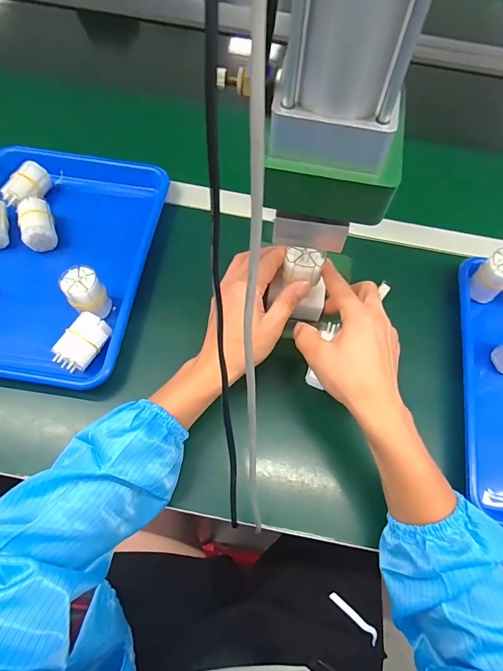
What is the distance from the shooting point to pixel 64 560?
0.28m

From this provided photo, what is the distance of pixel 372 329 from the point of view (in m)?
0.33

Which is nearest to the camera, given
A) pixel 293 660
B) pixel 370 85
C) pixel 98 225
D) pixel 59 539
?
pixel 370 85

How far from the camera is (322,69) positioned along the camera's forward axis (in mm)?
216

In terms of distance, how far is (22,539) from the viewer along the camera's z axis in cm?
26.7

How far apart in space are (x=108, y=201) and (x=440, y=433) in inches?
21.22

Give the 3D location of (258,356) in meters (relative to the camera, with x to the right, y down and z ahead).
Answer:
(0.006, 0.025, 0.368)

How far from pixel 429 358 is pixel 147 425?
37.2 cm

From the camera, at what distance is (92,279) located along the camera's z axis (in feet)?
1.39

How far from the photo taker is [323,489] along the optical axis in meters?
0.37

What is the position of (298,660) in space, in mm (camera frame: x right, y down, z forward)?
(57, 399, 402)

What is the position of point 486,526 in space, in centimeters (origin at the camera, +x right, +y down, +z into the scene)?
(19.4, 16.1, 28.6)

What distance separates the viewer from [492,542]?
0.896 ft

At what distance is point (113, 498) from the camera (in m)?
0.30

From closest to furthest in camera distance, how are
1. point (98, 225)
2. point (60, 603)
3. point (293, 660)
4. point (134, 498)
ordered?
point (60, 603) < point (134, 498) < point (293, 660) < point (98, 225)

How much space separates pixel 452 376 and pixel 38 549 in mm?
481

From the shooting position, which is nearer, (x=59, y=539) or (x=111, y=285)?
(x=59, y=539)

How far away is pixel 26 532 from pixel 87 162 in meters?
0.51

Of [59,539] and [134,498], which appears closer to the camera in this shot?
[59,539]

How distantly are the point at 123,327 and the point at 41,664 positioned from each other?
0.31m

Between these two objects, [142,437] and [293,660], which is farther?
[293,660]

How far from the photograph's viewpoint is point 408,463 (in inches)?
11.77

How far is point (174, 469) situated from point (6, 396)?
0.721 ft
